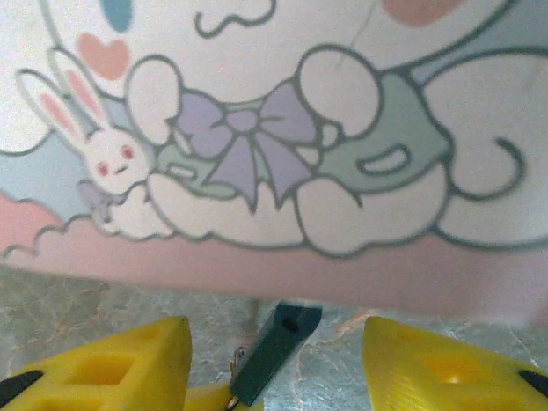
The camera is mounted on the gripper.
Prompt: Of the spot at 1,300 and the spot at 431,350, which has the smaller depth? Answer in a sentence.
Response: Looking at the spot at 1,300 and the spot at 431,350, the camera sits closer to the spot at 431,350.

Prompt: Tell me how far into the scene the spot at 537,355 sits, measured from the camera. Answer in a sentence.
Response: The spot at 537,355 appears at a camera distance of 11.6 centimetres.

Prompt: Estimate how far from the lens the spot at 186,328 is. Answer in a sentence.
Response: In camera coordinates, the spot at 186,328 has a depth of 8.9 centimetres.

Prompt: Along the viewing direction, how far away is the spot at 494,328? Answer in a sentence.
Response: Along the camera's viewing axis, the spot at 494,328 is 11.8 centimetres out.

